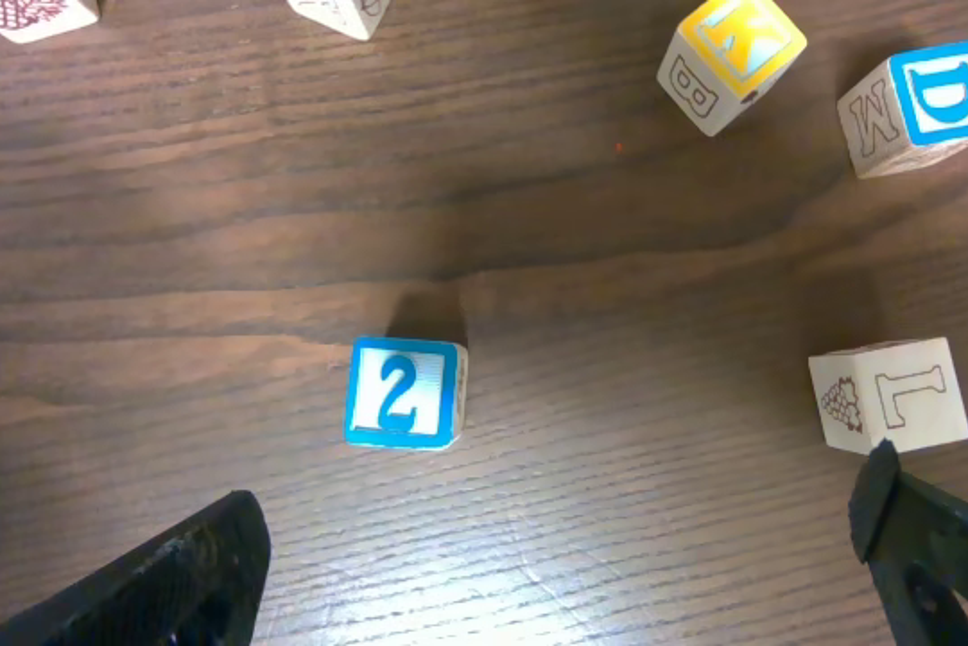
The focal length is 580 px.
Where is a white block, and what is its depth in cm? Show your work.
Location: (886, 386)
Edge pixels: (878, 345), (900, 451)
Size in the image = √((900 - 878)² + (451 - 345)²) = 108 px
Real size ≈ 3.1 cm
Depth = focal length × real size / size in the image = 580 × 3.1 / 108 = 16.6 cm
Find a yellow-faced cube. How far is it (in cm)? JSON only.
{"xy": [739, 42], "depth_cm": 17.8}
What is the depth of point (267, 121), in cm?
20.0
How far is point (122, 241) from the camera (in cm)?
19.3
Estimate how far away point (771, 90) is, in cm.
21.0
